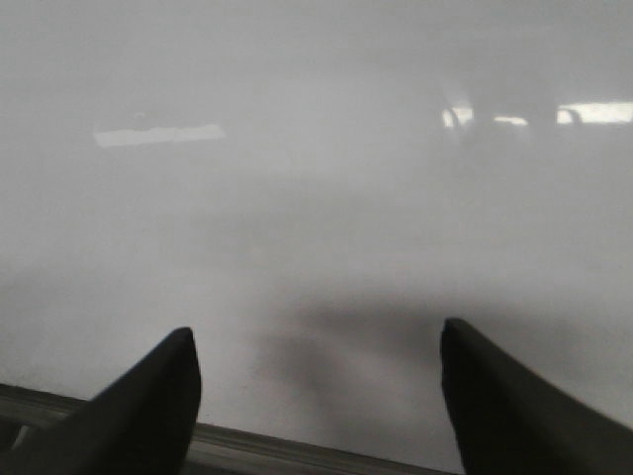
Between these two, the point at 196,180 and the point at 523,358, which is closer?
the point at 523,358

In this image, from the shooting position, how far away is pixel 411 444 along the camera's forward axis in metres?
0.18

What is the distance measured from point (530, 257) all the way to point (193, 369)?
0.13 metres

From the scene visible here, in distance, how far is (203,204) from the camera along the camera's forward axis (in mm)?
204

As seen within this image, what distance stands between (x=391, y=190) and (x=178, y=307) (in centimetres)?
10.2

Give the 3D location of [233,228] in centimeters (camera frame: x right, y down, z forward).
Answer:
(-3.6, 0.0, 20.1)

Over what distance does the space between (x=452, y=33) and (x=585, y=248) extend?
0.310 feet

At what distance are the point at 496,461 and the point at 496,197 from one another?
0.369 feet

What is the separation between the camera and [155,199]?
8.17 inches

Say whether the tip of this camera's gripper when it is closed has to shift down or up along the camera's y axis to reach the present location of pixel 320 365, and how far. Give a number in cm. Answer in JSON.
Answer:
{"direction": "down", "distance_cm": 2.3}

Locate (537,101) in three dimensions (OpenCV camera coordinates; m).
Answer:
(0.080, -0.046, 0.181)

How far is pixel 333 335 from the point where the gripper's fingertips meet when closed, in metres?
0.08

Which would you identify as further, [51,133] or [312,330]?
[51,133]

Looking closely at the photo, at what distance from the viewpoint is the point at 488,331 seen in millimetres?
180

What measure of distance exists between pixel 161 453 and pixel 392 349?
4.47 inches

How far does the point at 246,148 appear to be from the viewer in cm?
20.1

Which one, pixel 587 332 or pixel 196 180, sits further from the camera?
pixel 196 180

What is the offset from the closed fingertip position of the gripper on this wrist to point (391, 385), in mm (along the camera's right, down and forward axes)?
(26, 28, 68)

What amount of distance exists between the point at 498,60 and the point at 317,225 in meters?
0.09

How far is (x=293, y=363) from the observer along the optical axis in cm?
19.6

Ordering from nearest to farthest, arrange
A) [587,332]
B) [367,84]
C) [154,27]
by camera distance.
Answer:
[587,332] < [367,84] < [154,27]

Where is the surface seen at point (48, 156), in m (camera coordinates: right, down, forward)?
(-0.121, -0.031, 0.218)

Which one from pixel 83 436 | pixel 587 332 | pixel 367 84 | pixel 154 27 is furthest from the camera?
pixel 154 27

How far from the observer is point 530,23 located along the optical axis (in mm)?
184

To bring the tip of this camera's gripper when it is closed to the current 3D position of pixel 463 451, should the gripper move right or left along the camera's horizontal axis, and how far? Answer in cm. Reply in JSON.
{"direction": "right", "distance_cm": 2.9}

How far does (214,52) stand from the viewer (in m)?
0.21

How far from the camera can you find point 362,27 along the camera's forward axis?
0.645 feet
